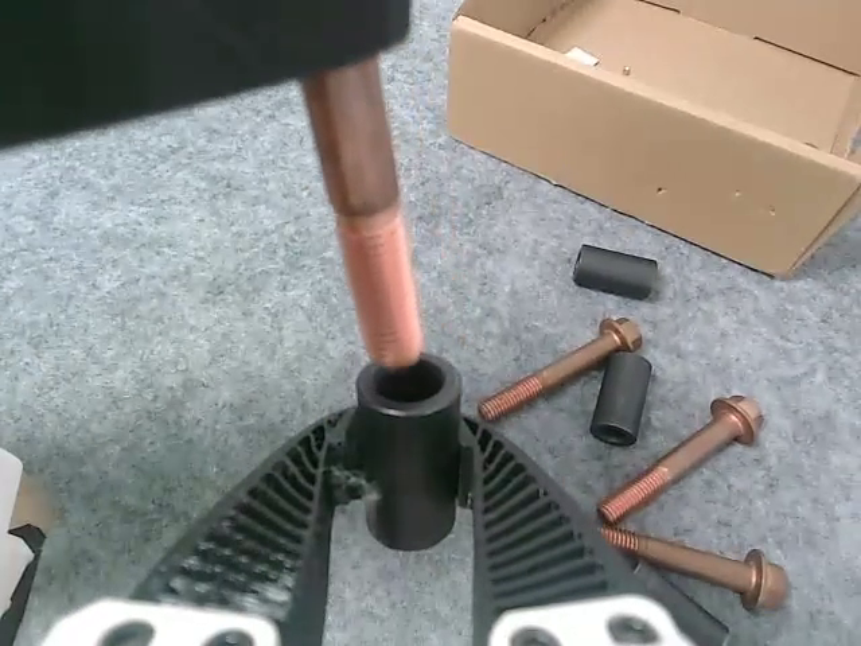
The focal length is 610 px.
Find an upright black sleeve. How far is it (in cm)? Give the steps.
Pixel: (406, 491)
Endpoints: (343, 448), (460, 455)
Size in the image = sqrt((460 - 343)^2 + (455 - 448)^2) = 117 px
Physical size ≈ 2.2 cm
Depth = focal length * physical size / size in the image = 610 * 2.2 / 117 = 11.5 cm
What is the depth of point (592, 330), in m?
0.268
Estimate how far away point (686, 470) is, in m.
0.230
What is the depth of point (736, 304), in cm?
27.7
